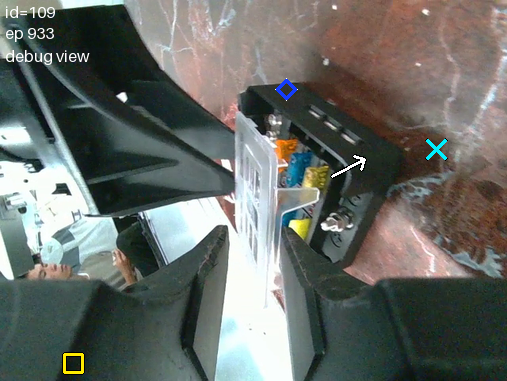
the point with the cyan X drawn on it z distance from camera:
12.1 centimeters.
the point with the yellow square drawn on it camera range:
3.0 centimeters.
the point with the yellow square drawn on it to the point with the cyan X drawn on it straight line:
13.2 centimeters.
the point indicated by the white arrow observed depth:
12.7 centimeters.
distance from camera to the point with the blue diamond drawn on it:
17.6 centimeters.
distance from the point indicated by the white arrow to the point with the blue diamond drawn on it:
7.2 centimeters.
